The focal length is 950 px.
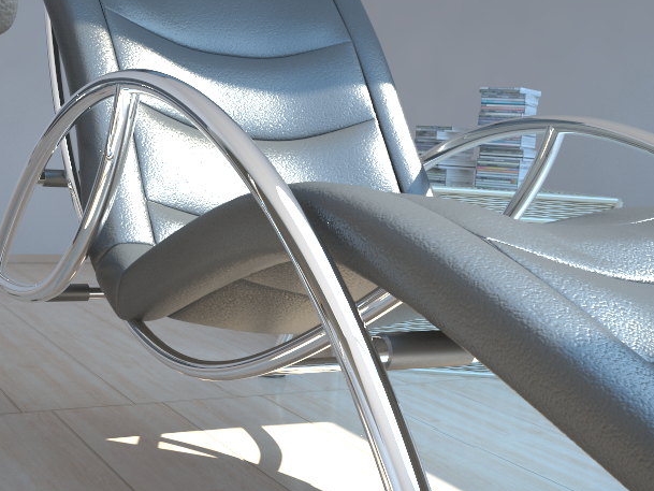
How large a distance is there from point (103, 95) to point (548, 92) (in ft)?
8.68

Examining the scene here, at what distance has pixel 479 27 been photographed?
3.98 meters

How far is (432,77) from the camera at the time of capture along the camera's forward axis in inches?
167

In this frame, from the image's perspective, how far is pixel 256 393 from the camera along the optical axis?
2261 millimetres

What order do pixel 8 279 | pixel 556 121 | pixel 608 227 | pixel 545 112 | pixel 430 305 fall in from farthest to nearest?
pixel 545 112 > pixel 8 279 > pixel 556 121 > pixel 608 227 > pixel 430 305

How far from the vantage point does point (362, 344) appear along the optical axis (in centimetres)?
76

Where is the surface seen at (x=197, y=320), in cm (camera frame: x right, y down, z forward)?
(-19, 11, 141)

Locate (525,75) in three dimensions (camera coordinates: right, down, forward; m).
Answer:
(0.77, -0.66, 3.75)

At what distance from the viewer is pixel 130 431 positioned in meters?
1.89

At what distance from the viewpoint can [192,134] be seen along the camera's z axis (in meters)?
1.66

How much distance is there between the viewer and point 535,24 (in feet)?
12.2

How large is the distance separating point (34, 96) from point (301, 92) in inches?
104

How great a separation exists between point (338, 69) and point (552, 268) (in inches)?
46.1

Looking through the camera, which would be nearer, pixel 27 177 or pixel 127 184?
pixel 127 184

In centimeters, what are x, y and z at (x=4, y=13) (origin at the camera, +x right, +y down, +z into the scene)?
(-21, -15, 61)

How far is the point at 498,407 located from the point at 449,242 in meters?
1.62

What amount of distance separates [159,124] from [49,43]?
1.03ft

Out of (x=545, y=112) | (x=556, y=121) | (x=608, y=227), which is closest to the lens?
(x=608, y=227)

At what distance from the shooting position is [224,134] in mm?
954

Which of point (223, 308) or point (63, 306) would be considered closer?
point (223, 308)

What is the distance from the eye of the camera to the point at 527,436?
2086mm

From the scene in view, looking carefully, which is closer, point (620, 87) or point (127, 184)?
point (127, 184)

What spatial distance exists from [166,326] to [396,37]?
2.07 metres
